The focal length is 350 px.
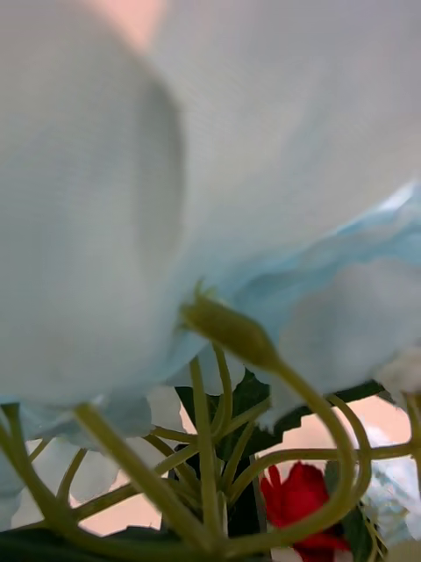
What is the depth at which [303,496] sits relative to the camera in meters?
0.30
